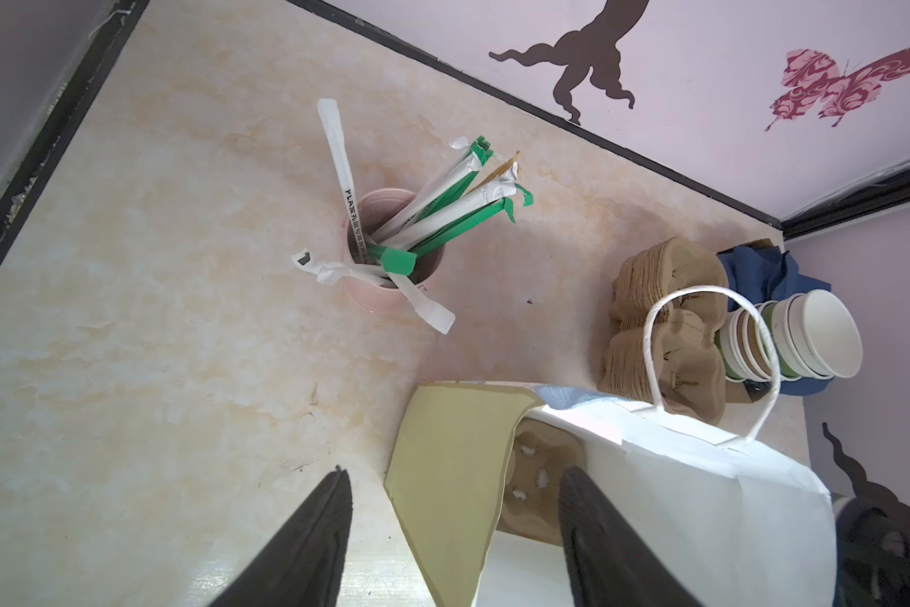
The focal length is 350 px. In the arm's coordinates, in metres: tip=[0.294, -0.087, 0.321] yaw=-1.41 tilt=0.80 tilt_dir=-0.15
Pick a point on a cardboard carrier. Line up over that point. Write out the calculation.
Cardboard carrier: at (541, 481)
Spot straight below the gripper: (361, 424)
Offset right in the image ≈ 0.209 m
Offset up in the image ≈ -0.062 m
Image right, in the arm's axes = (cos(yaw), sin(yaw)) = (cos(-1.41), sin(-1.41)) = (0.160, -0.987)
Image up, in the arm's axes = (-sin(yaw), cos(yaw)) = (0.987, 0.160)
Move = offset right * image right + offset up * image up = 0.209 * (0.160, -0.987) + (-0.062) * (0.987, 0.160) = (-0.028, -0.216) m
Goal = tip + move = (0.294, -0.087) + (-0.028, -0.216) = (0.266, -0.303) m
Length of the move = sqrt((-0.028)^2 + (-0.216)^2) = 0.218 m
Lined up to begin with (within 0.02 m)? 0.218 >= 0.02, so no
